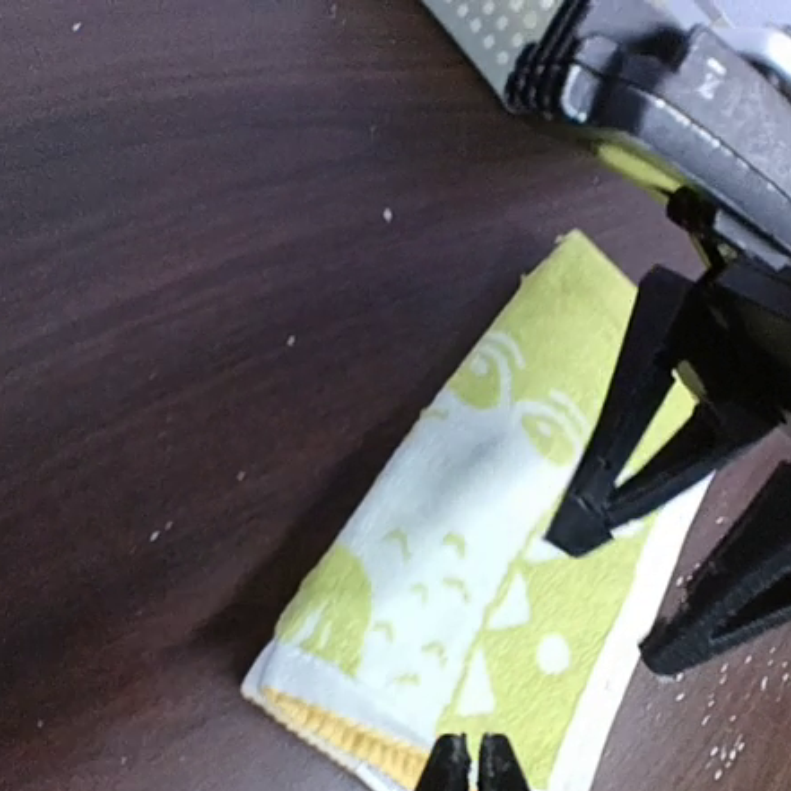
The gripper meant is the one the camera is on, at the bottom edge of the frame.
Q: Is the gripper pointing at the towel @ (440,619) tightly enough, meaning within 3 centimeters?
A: no
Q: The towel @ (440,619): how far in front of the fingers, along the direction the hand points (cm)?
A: 8.5 centimeters
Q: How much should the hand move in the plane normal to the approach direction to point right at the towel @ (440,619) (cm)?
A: 1.0 centimeters to the left, then 4.0 centimeters down
